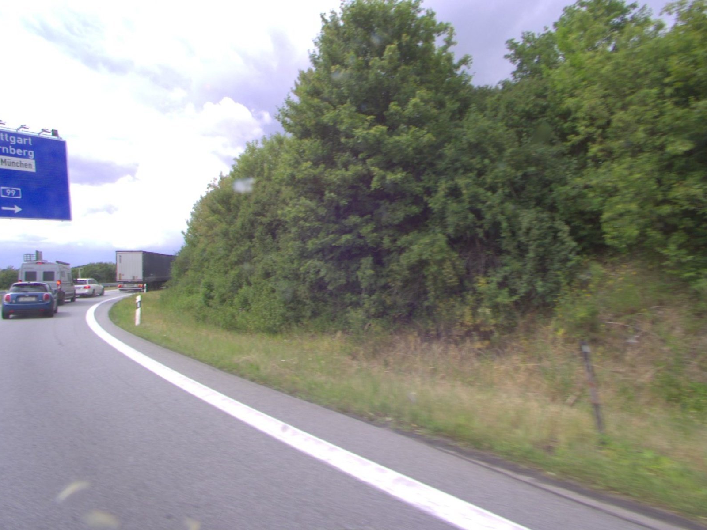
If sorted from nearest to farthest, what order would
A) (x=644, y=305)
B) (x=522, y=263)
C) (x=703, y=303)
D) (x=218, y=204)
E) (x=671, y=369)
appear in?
1. (x=671, y=369)
2. (x=703, y=303)
3. (x=644, y=305)
4. (x=522, y=263)
5. (x=218, y=204)

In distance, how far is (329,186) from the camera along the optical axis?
35.9 feet

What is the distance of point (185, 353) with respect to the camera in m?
8.53

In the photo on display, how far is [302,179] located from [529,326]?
6163 millimetres

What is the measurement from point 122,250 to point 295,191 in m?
37.4

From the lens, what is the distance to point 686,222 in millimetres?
7784

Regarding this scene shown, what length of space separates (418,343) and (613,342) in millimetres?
3411

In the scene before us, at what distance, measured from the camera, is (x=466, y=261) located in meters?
9.59

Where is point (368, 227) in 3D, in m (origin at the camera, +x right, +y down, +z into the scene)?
(0.37, -0.87, 10.54)

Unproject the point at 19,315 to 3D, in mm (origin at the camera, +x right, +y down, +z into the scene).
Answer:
(-14152, 2056, 18188)

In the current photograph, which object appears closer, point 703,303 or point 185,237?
point 703,303

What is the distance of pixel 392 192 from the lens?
35.0 feet

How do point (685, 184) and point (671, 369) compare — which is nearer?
point (671, 369)

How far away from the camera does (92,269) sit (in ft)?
196

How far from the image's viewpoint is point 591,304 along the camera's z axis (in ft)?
24.6

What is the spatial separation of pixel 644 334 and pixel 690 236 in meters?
1.92

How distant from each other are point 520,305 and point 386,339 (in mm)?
2914

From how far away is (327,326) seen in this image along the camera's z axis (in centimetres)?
1152

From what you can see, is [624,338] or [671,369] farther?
[624,338]

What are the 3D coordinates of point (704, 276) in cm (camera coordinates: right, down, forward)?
(604, 19, 753)

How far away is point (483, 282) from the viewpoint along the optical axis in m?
8.52

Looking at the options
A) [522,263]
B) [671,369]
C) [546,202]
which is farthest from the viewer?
[546,202]

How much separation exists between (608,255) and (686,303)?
206 cm
